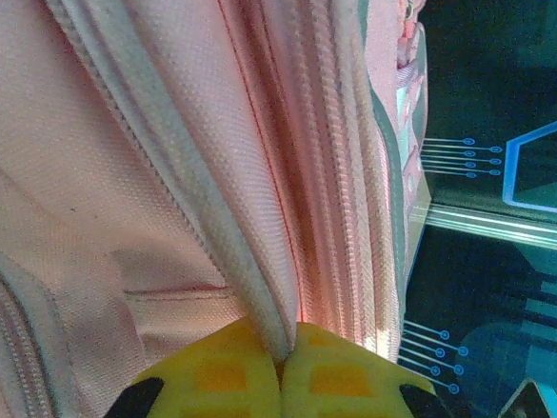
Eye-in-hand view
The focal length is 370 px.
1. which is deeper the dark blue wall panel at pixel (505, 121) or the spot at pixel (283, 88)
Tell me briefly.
The farther one is the dark blue wall panel at pixel (505, 121).
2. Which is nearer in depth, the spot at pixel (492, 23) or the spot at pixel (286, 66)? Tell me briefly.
the spot at pixel (286, 66)
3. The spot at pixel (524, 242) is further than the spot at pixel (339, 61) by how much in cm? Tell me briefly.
It's 70.3 centimeters deeper.
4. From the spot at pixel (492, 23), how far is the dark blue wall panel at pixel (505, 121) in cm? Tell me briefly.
Somewhere around 17.7 centimeters.
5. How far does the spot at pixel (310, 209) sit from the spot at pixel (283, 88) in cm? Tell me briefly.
2.5 centimeters
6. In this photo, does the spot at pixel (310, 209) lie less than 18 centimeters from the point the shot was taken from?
yes
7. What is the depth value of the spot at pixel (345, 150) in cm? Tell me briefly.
The spot at pixel (345, 150) sits about 6.8 centimeters away.
